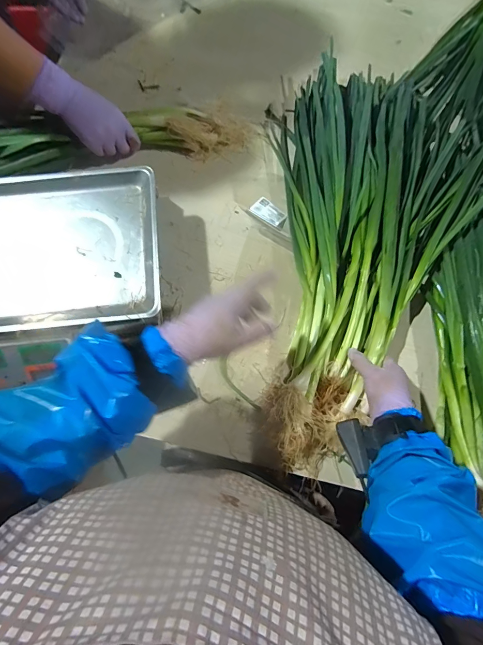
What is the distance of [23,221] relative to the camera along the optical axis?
0.539m

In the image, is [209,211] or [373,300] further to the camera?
[209,211]

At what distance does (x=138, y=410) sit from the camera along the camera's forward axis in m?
0.339

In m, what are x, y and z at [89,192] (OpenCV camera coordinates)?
(-0.239, -0.204, 0.556)

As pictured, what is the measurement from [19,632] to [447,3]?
1224 mm

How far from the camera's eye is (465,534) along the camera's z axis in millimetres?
322

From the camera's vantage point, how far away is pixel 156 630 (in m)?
0.165

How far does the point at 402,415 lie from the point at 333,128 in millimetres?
500

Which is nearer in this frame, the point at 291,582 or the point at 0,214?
the point at 291,582

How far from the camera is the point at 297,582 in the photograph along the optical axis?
212mm

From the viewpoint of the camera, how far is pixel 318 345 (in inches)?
21.13

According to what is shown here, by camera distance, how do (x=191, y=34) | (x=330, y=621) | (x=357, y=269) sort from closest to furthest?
(x=330, y=621) → (x=357, y=269) → (x=191, y=34)

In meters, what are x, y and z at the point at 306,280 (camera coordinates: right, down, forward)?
(0.106, -0.068, 0.569)

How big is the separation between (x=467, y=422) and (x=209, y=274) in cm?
46.6

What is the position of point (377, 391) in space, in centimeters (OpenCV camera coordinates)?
(17.9, 9.1, 46.4)

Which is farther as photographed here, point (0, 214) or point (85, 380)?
point (0, 214)

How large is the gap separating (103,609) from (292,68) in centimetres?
91.3

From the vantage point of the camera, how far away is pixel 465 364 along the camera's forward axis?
1.770ft

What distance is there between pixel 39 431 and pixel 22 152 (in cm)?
53.7

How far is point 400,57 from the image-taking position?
29.62 inches

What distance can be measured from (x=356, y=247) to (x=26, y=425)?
1.667ft

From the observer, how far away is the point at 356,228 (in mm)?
588

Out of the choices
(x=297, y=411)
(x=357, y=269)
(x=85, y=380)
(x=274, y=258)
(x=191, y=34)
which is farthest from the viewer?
(x=191, y=34)
